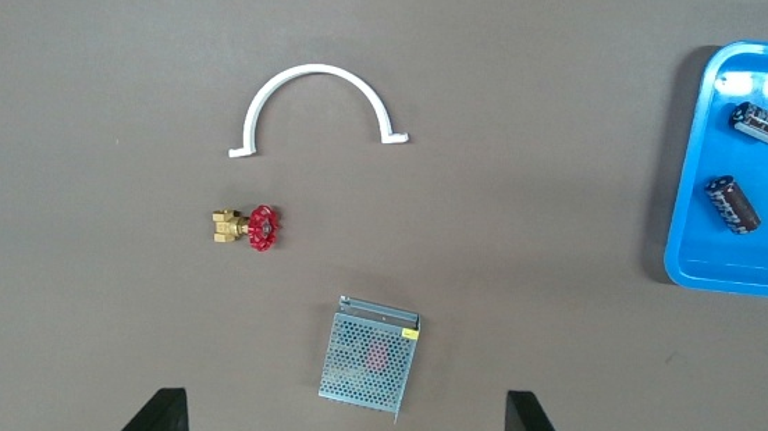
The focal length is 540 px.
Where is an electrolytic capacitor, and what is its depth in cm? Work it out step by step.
Pixel: (729, 200)
Edge pixels: (715, 178), (749, 232)
Size in the image = sqrt((749 - 715)^2 + (232 - 178)^2) = 64 px
Physical size ≈ 6.9 cm
Depth = focal length * physical size / size in the image = 540 * 6.9 / 64 = 58.2 cm
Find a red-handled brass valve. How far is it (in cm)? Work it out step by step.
Pixel: (262, 224)
Edge pixels: (216, 228), (277, 228)
Size in the image = 277 - 216 = 61 px
Physical size ≈ 7.1 cm
Depth = focal length * physical size / size in the image = 540 * 7.1 / 61 = 62.9 cm
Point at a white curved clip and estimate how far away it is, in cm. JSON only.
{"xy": [390, 138], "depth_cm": 58.5}
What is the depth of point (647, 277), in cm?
62.5
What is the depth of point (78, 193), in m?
0.65
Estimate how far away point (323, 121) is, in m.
0.61
